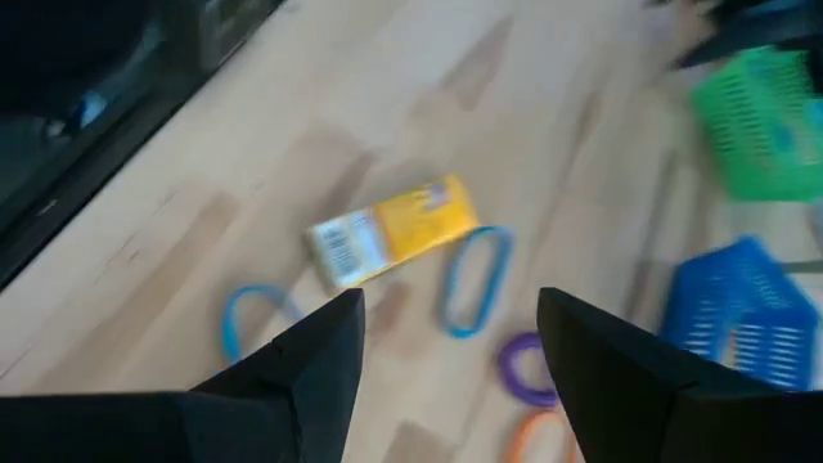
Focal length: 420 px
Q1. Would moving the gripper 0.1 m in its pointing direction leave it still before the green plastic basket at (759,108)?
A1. yes

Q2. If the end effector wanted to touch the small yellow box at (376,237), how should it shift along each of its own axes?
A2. The TCP reaches the small yellow box at (376,237) after a tool-frame translation of 0.034 m to the left, 0.026 m down and 0.111 m forward.

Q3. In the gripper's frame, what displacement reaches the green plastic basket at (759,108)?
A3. It's 0.298 m to the right, 0.027 m up and 0.297 m forward.

